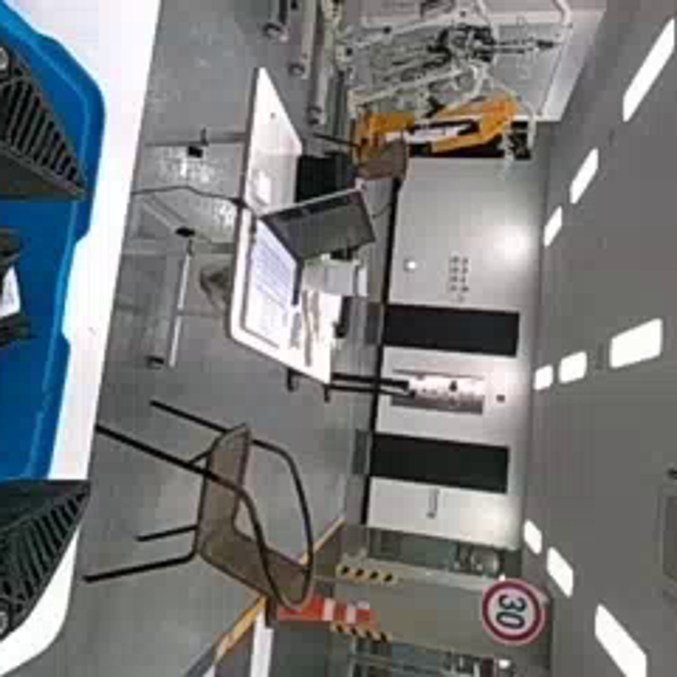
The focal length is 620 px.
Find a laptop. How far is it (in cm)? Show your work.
Pixel: (320, 227)
Edges: (244, 316), (347, 189)
Span in the image = √((347 − 244)² + (316 − 189)²) = 164 px
Physical span ≈ 34.5 cm
Depth = focal length × physical span ÷ span in the image = 620 × 34.5 ÷ 164 = 130.4 cm
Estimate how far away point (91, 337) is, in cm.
64.1
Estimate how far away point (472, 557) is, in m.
8.748
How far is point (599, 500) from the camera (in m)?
5.675
